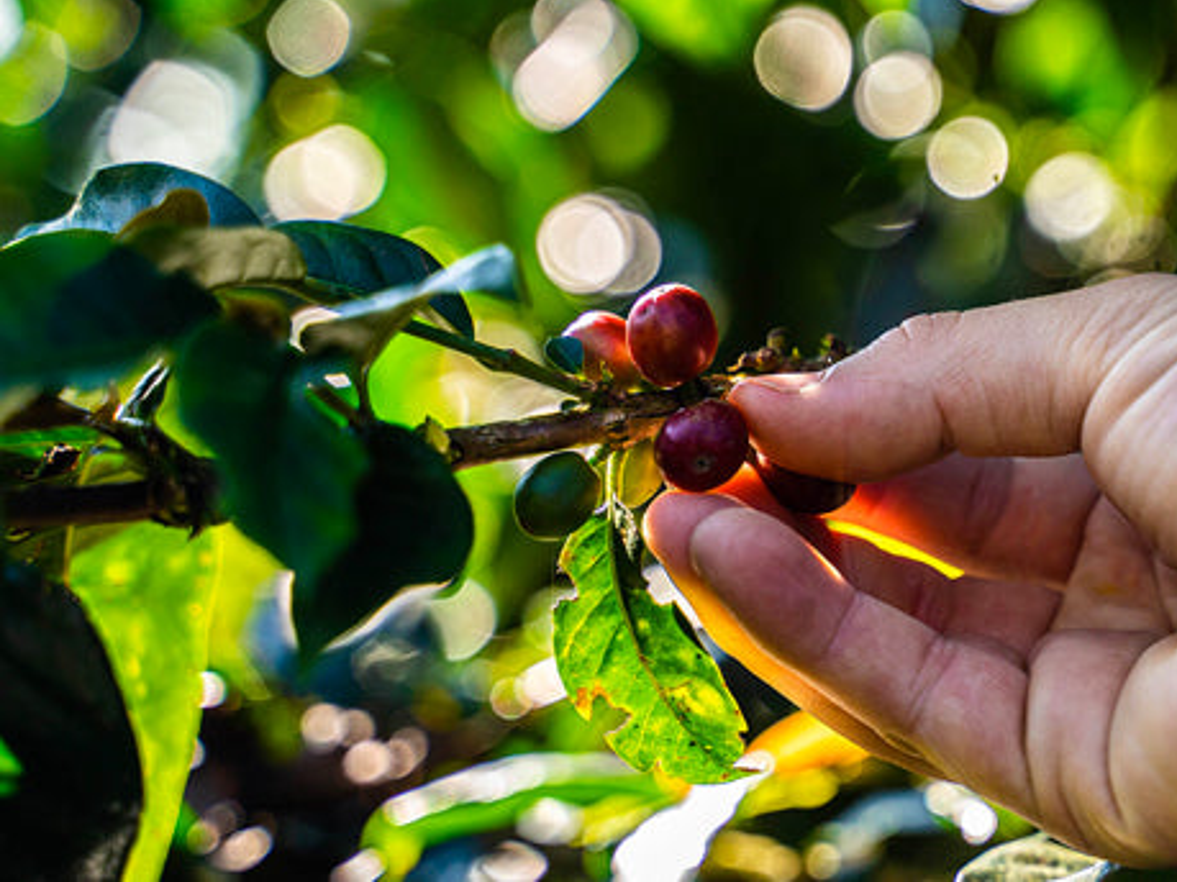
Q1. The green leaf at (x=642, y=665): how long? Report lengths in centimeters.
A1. 4.1 cm

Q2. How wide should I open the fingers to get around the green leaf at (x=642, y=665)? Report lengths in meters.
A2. 0.020 m

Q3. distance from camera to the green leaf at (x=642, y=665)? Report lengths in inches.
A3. 9.3 in

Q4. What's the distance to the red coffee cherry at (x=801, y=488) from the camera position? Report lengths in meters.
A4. 0.242 m

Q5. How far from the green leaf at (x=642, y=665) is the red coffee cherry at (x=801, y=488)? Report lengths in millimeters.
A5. 36 mm

